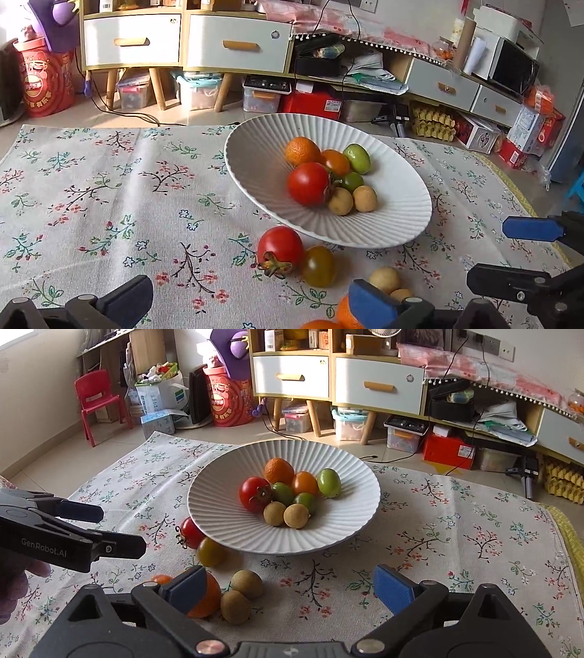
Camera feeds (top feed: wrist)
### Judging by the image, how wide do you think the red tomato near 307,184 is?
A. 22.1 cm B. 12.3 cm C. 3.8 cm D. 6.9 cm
C. 3.8 cm

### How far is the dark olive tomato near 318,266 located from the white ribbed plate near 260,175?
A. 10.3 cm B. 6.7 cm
A. 10.3 cm

